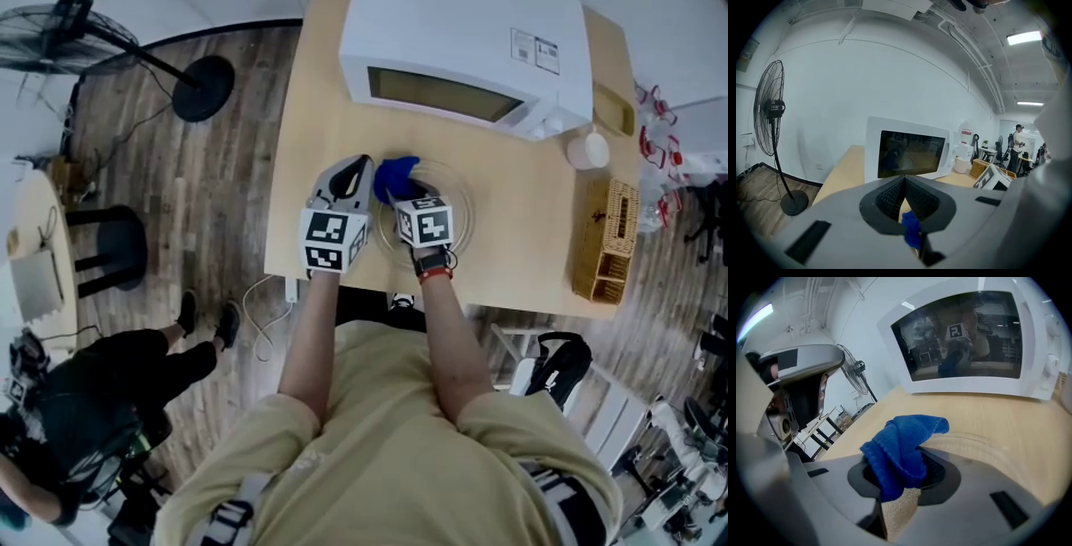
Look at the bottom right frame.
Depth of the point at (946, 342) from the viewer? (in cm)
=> 12.2 cm
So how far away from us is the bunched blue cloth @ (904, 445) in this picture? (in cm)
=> 9.2 cm
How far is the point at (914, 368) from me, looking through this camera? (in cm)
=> 20.1 cm
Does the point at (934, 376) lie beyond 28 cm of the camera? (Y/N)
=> N
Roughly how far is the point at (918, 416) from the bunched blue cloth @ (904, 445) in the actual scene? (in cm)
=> 4.5 cm
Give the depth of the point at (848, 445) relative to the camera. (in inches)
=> 7.5 in
